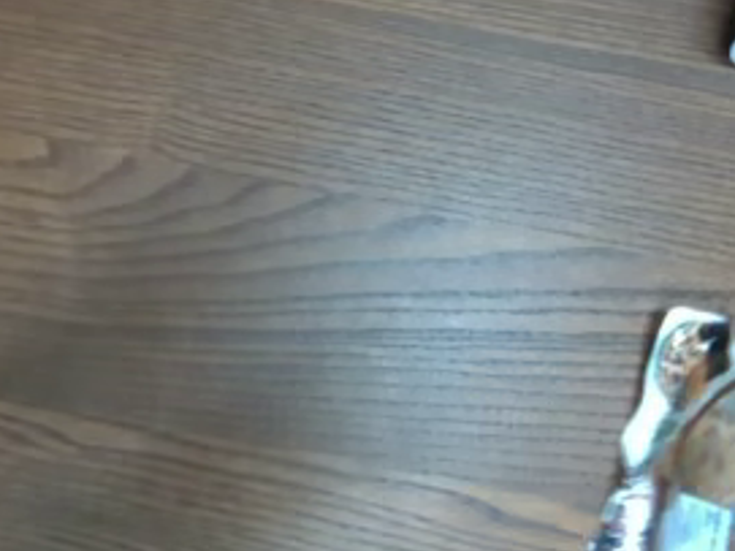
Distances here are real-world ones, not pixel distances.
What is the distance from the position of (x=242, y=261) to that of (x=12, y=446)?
5.29 inches

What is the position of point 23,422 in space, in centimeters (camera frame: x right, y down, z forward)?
(-15.7, 6.7, 39.0)

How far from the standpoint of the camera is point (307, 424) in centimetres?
40.3

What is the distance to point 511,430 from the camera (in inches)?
16.26

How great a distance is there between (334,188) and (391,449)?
4.85 inches

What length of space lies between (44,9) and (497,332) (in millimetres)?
261

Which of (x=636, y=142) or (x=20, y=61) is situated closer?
(x=20, y=61)

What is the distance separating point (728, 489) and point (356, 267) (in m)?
0.20

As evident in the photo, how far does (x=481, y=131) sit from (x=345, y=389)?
137mm

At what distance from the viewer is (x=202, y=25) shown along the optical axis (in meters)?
0.41

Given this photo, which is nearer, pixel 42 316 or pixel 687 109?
pixel 42 316

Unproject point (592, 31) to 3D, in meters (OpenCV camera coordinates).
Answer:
(0.107, -0.117, 0.431)

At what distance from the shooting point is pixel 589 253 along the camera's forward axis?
1.388 ft

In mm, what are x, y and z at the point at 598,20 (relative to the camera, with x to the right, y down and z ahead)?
(109, -122, 432)

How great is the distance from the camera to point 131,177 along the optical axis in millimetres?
403

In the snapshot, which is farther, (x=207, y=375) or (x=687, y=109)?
(x=687, y=109)

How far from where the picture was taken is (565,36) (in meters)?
0.43

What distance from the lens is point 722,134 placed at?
17.09 inches

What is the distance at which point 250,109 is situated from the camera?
0.41 meters

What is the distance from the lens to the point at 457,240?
41.7 centimetres
